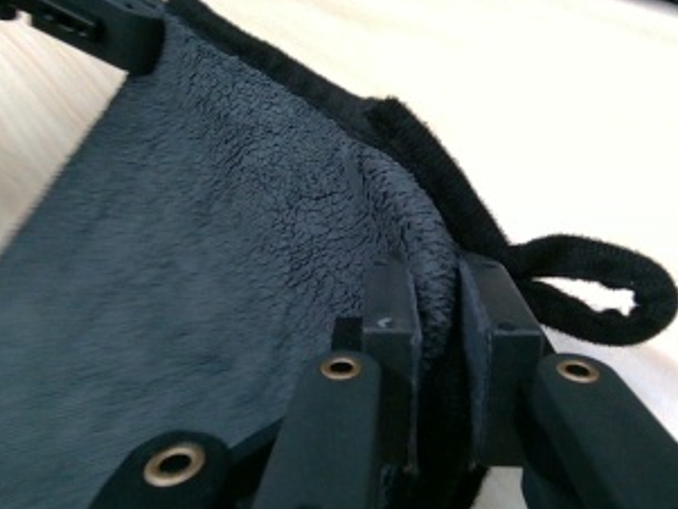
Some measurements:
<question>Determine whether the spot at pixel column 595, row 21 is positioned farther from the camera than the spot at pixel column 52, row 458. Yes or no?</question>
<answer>yes</answer>
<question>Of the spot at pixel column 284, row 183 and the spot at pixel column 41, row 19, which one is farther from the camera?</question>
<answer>spot at pixel column 41, row 19</answer>
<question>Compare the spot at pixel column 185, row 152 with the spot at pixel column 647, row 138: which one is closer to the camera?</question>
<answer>spot at pixel column 185, row 152</answer>
